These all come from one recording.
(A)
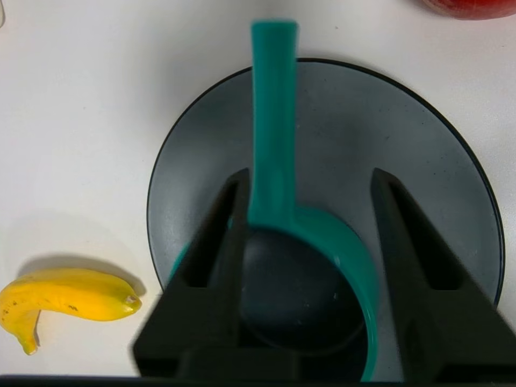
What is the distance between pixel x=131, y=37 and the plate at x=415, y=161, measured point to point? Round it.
9 inches
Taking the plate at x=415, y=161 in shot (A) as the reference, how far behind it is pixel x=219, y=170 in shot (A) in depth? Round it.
2 inches
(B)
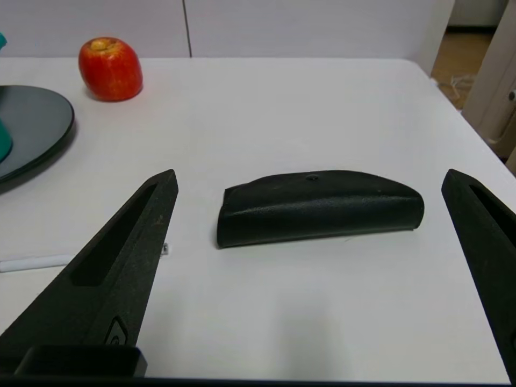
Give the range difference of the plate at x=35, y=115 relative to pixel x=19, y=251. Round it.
6 inches
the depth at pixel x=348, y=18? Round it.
23 inches
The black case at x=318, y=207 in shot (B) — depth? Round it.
11 inches
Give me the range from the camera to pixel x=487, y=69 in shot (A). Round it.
7 inches
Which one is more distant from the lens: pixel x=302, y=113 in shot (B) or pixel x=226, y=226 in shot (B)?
Pixel x=302, y=113 in shot (B)
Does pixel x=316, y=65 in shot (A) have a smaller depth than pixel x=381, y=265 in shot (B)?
Yes
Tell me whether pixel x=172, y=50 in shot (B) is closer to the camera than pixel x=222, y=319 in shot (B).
No
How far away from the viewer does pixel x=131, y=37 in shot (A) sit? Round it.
11 inches
